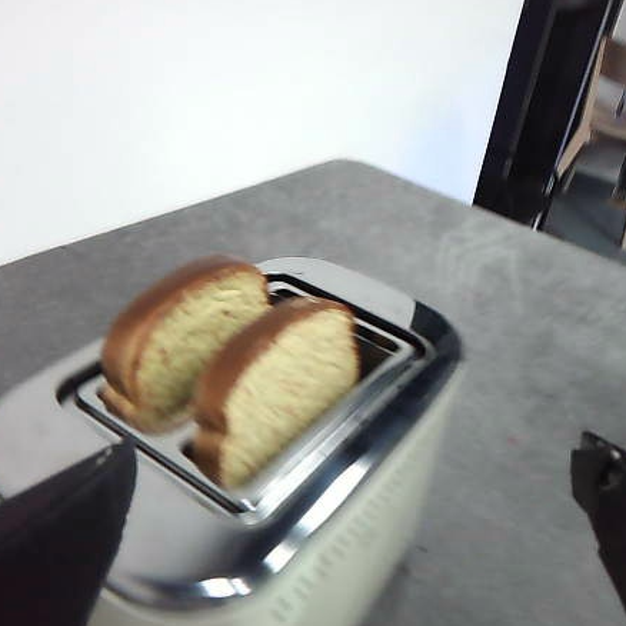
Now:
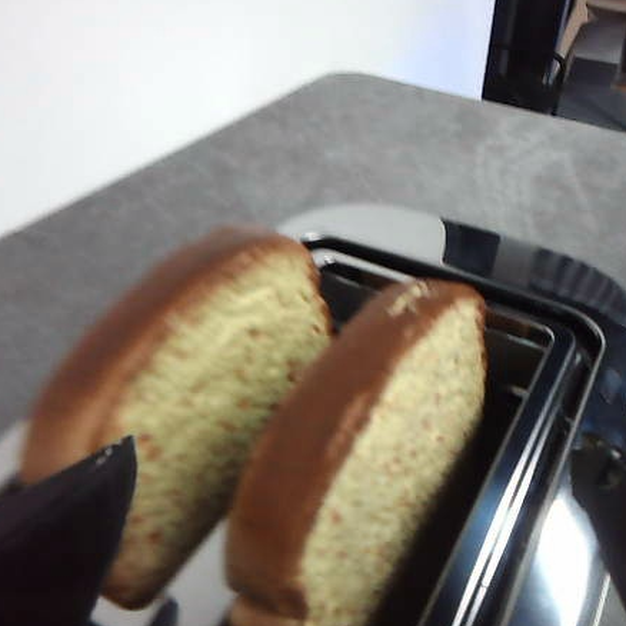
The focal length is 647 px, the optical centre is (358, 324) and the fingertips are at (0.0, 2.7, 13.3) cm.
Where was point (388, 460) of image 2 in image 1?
[280, 378]
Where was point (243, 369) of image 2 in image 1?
[218, 332]
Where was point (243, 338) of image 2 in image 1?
[220, 314]
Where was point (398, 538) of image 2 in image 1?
[285, 432]
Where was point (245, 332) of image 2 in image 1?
[221, 311]
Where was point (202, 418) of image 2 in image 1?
[191, 352]
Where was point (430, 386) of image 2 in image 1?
[311, 350]
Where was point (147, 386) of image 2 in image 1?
[168, 323]
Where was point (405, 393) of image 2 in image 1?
[292, 345]
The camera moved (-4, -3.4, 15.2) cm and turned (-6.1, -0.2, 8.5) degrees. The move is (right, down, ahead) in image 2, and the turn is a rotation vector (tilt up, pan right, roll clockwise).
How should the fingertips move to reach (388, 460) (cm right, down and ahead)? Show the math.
Same point in image 1: (280, 378)
Lens distortion: small
With the camera's turn undone = (280, 378) rotated by (6.1, 0.2, -8.5) degrees = (286, 320)
Shift in y = 320 - 460 = -140 px
Pixels from centre = 320 - 324 = -4 px
Depth = (focal length · move down - pixels from centre · move ahead) / shift = (647 · (-3.4) - (-4) · 15.2) / (-140) = (-2199.8 - (-60.8)) / (-140) = -2139 / (-140) = 15.3 cm
Right of the camera = (x - centre x) · depth / focal length = (388 - 358) · 15.3 / 647 = 0.7 cm
Down from the camera = (y - centre y) · depth / focal length = (460 - 324) · 15.3 / 647 = 3.2 cm
Offset = (right, down, depth) - fingertips = (0.7, 3.2, 15.3) - (0.0, 2.7, 13.3) = (0.7, 0.5, 2.0) cm
Between the fingers? no
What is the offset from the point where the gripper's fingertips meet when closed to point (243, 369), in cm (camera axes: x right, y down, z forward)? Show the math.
Same point in image 1: (218, 332)
Lens distortion: small
With the camera's turn undone = (218, 332) rotated by (6.1, 0.2, -8.5) degrees = (218, 284)
Shift in y = 284 - 369 = -85 px
Pixels from centre = 284 - 324 = -40 px
Depth = (focal length · move down - pixels from centre · move ahead) / shift = (647 · (-3.4) - (-40) · 15.2) / (-85) = (-2199.8 - (-608)) / (-85) = -1591.8 / (-85) = 18.7 cm
Right of the camera = (x - centre x) · depth / focal length = (243 - 358) · 18.7 / 647 = -3.3 cm
Down from the camera = (y - centre y) · depth / focal length = (369 - 324) · 18.7 / 647 = 1.3 cm
Offset = (right, down, depth) - fingertips = (-3.3, 1.3, 18.7) - (0.0, 2.7, 13.3) = (-3.3, -1.4, 5.4) cm
Between the fingers? no
